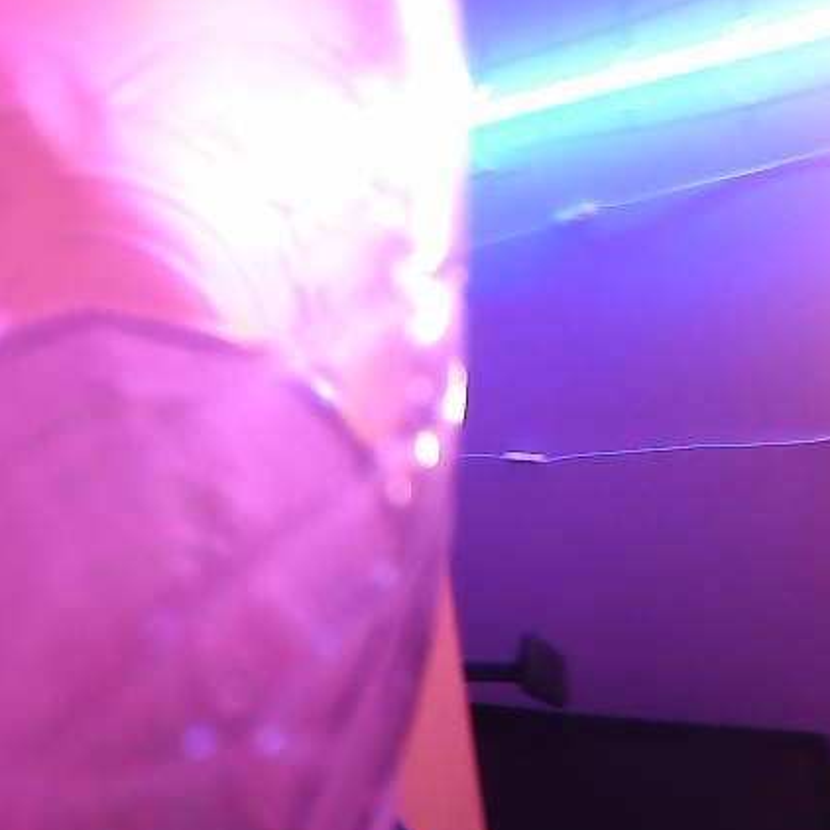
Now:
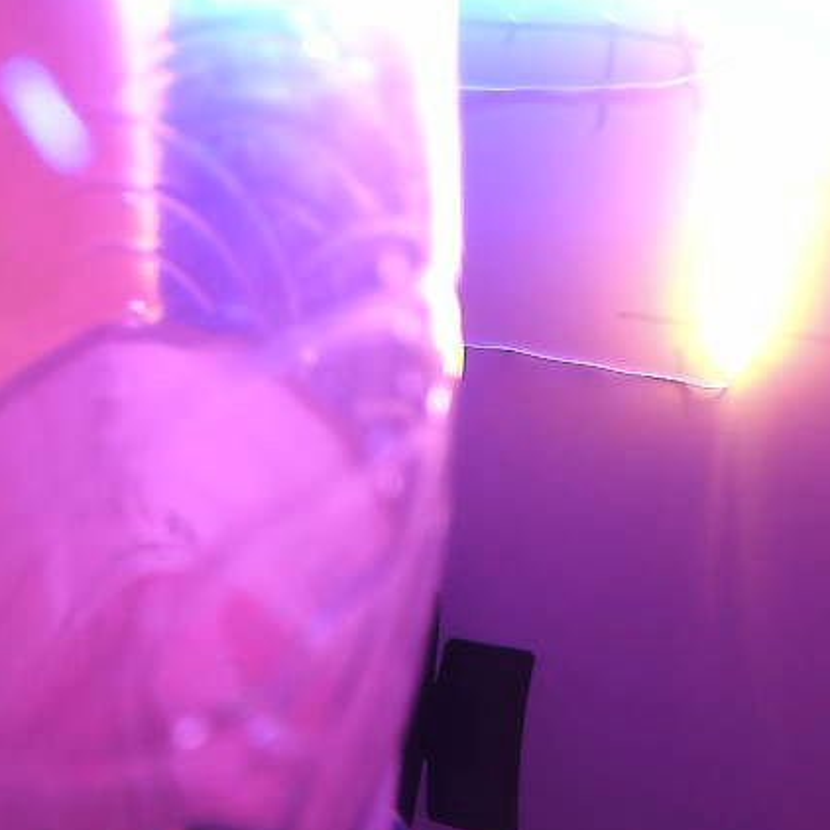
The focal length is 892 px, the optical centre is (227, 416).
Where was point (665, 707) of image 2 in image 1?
out of view
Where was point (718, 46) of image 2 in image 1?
out of view
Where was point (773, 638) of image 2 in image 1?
out of view
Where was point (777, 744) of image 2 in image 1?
out of view
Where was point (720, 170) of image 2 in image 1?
out of view
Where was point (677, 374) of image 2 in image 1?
out of view
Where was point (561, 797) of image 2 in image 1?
out of view
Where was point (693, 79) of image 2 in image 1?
out of view
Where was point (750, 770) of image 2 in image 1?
out of view
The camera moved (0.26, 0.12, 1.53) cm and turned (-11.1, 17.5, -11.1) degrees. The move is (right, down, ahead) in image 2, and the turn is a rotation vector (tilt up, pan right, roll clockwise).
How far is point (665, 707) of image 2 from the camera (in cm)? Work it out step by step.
In image 1: out of view, so can't triangulate
Depth by eye ≈ 157.3 cm
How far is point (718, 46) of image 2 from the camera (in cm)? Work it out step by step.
In image 1: out of view, so can't triangulate
Depth by eye ≈ 139.2 cm
